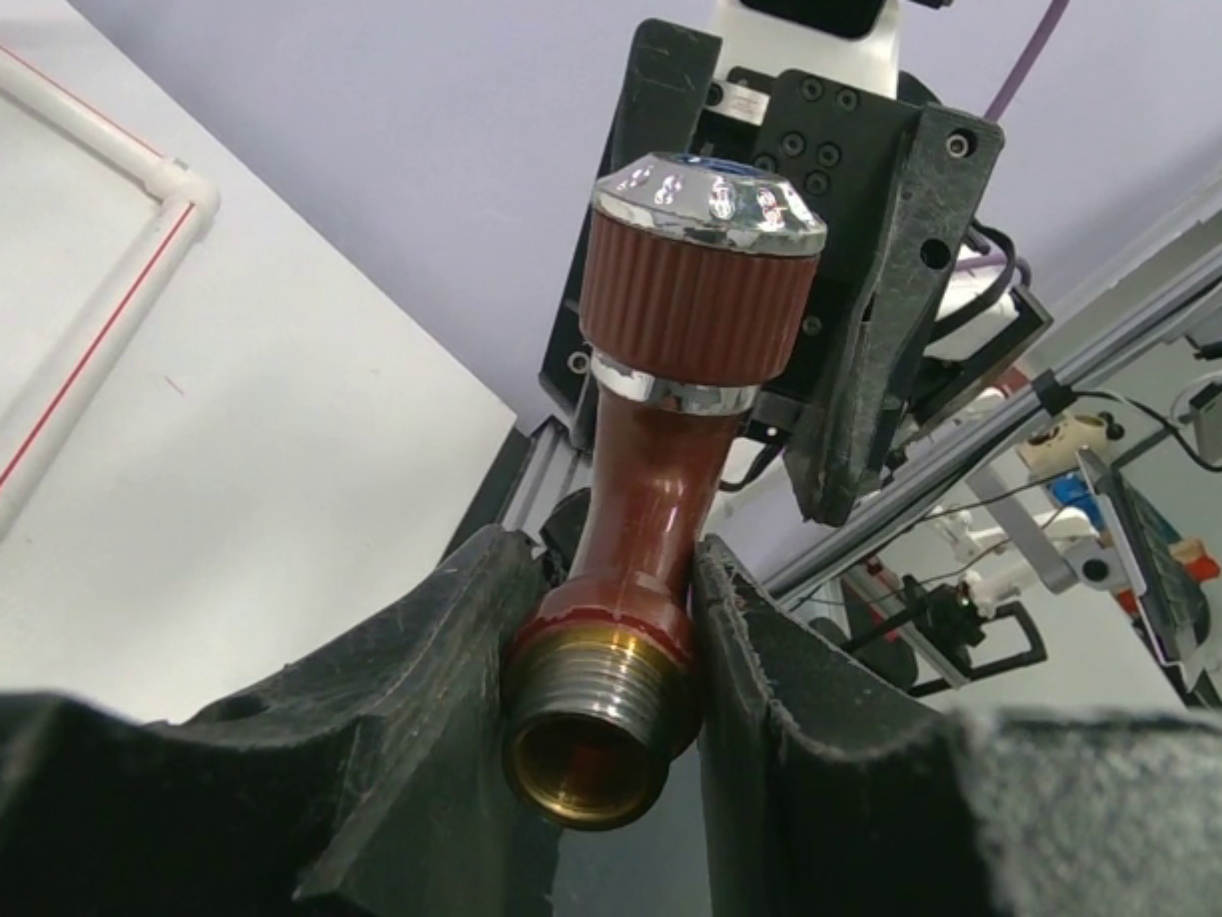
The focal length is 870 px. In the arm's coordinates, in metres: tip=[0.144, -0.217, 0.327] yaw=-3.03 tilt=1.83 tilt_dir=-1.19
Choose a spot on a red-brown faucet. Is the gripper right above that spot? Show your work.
Red-brown faucet: pixel (703, 226)
Where the gripper would land: (609, 543)
Gap right in the image ≈ -0.028 m, ignoring height (the point only appears right of the landing spot because of the viewpoint)
Gap up in the image ≈ 0.003 m
Image right, in the arm's axes = (cos(yaw), sin(yaw)) = (cos(-3.03), sin(-3.03)) = (-0.994, -0.111)
Image up, in the arm's axes = (-sin(yaw), cos(yaw)) = (0.111, -0.994)
Move = gap right × image right + gap up × image up = -0.028 × (-0.994, -0.111) + 0.003 × (0.111, -0.994) = (0.028, 0.000) m
Target = tip + move = (0.144, -0.217) + (0.028, 0.000) = (0.172, -0.217) m
Length of the move = √(0.028² + 0.000²) = 0.028 m
Lined up (within 0.02 m)? 0.028 ≥ 0.02, so no
